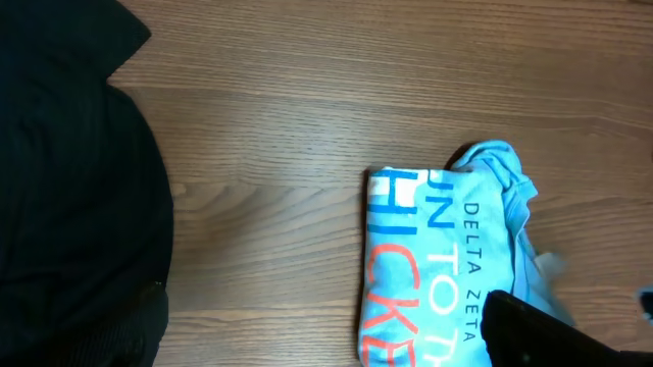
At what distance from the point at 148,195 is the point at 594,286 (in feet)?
1.819

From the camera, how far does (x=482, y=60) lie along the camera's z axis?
14.91 inches

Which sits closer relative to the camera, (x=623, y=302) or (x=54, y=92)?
(x=54, y=92)

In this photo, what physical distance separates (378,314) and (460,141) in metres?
0.212

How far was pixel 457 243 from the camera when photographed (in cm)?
33.2

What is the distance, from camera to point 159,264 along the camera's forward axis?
30.5cm

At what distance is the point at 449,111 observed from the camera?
0.373 meters

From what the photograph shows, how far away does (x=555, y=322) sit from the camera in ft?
0.236

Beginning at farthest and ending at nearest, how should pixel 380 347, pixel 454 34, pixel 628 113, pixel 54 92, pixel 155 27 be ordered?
pixel 628 113 → pixel 454 34 → pixel 380 347 → pixel 155 27 → pixel 54 92

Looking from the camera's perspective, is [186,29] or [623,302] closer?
[186,29]

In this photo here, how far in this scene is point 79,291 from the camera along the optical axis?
285mm

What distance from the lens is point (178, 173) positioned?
1.011ft

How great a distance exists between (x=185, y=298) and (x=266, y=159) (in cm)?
15.4

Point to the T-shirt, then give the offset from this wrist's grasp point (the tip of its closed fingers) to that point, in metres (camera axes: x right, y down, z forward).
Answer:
(439, 266), offset (0.111, 0.047, 0.230)

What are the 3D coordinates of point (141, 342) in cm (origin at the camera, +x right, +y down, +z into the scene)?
(-4.7, 4.0, 8.3)

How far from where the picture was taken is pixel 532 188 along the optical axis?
375 millimetres

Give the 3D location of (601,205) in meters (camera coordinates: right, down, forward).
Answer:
(0.363, 0.027, 0.435)

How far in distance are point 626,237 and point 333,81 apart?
0.456 meters
